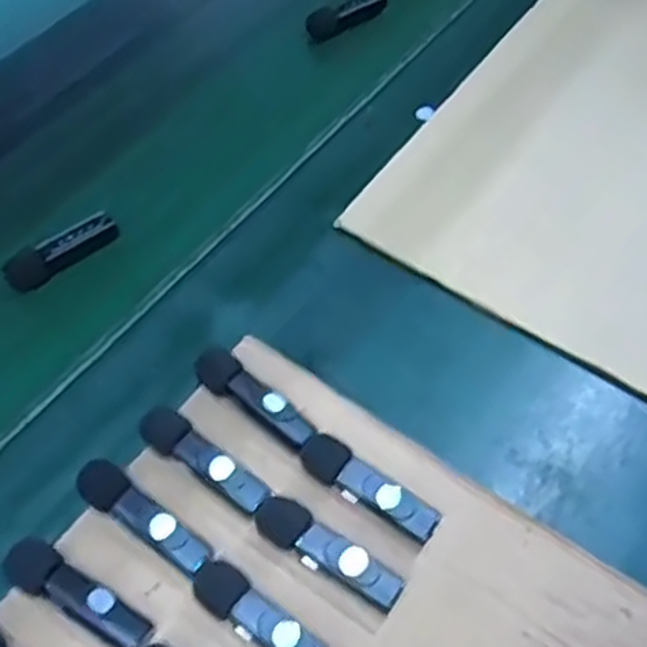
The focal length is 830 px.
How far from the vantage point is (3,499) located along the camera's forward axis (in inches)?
15.02

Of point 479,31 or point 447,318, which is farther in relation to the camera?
point 479,31

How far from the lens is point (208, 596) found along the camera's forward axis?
326mm

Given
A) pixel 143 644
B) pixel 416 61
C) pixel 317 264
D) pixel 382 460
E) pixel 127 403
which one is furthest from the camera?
pixel 416 61

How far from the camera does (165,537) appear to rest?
335 mm

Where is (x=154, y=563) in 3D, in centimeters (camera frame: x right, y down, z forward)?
(-7.0, 10.0, 34.6)

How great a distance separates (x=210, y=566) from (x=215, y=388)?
0.082 m

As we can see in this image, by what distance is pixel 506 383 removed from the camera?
425mm

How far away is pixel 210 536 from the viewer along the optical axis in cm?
35.4

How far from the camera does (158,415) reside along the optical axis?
0.367 m

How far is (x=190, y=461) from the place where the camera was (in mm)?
357

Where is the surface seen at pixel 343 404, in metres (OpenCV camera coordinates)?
(0.009, 0.038, 0.388)

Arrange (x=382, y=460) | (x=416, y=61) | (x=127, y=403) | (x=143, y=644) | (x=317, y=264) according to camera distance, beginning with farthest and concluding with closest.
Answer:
(x=416, y=61), (x=317, y=264), (x=127, y=403), (x=382, y=460), (x=143, y=644)

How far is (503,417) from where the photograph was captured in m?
0.414

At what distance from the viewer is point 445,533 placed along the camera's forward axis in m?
0.356

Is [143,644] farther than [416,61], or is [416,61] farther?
[416,61]

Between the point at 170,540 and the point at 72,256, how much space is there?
202mm

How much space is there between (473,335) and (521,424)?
0.055m

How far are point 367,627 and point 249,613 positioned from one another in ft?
0.160

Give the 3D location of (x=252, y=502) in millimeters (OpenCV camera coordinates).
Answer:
(-30, 75, 351)

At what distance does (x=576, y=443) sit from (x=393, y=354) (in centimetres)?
10.0

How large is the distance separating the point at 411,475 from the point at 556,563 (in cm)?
7.0

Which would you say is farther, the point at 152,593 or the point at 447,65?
the point at 447,65
